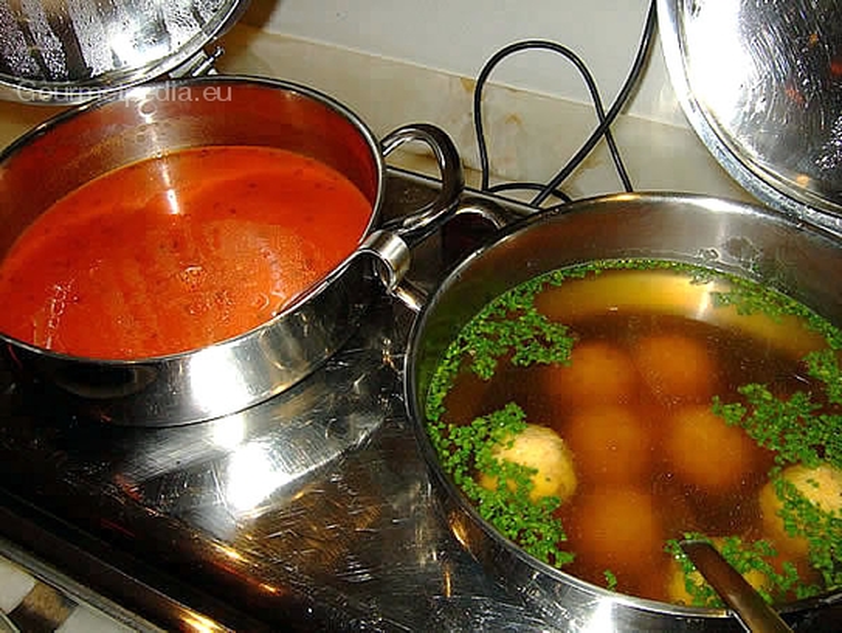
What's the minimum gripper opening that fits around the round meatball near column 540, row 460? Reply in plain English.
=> Roughly 45 mm.
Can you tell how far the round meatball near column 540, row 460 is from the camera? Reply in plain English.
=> Close to 717 mm.
